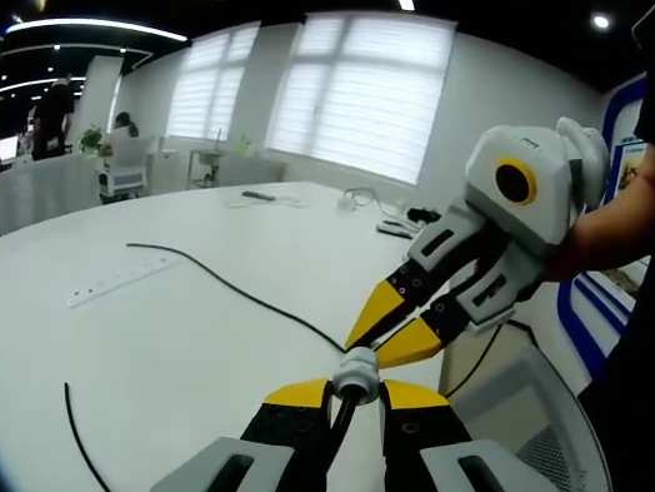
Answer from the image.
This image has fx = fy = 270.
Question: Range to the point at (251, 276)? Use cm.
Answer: 56.5

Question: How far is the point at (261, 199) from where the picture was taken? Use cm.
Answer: 125.2

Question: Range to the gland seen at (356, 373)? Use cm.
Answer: 10.4

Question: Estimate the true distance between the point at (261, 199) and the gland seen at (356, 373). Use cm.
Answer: 122.8

